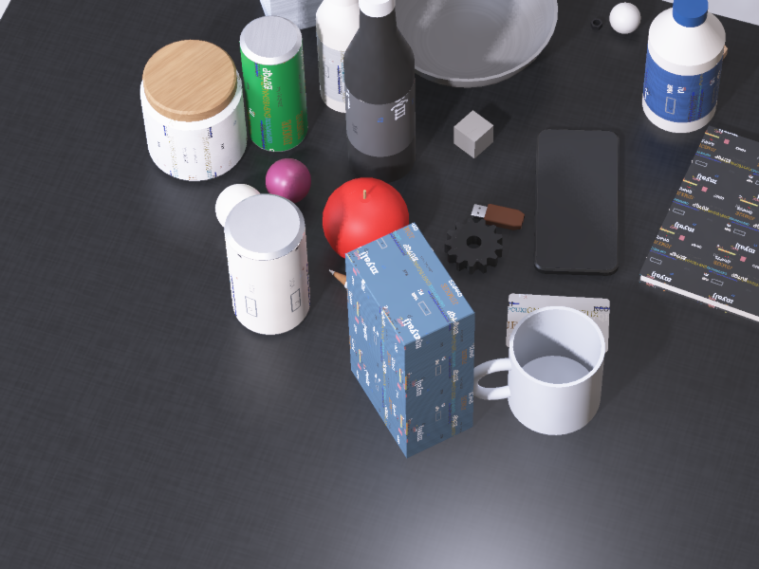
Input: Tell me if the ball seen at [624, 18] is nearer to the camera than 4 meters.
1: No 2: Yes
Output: 2
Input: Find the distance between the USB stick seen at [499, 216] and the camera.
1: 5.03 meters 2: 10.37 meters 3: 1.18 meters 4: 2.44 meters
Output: 4
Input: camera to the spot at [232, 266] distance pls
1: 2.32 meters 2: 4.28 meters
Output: 1
